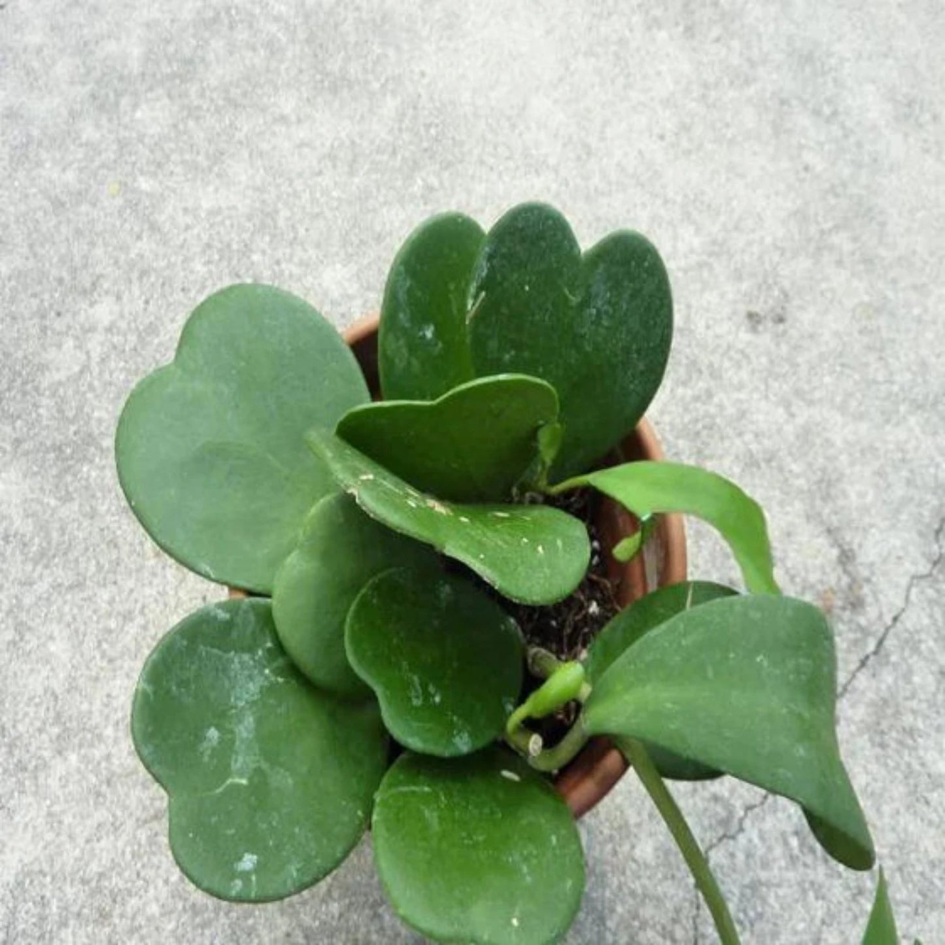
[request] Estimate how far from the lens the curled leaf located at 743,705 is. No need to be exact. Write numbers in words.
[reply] Four hundred twenty millimetres.
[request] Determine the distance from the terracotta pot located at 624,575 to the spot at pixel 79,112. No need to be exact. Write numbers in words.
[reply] Three hundred fifty-two millimetres.
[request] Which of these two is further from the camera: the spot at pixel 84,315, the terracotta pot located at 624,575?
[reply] The spot at pixel 84,315.
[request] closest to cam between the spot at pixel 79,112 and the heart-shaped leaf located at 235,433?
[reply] The heart-shaped leaf located at 235,433.
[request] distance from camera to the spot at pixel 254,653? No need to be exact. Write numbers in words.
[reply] Four hundred eighty-nine millimetres.
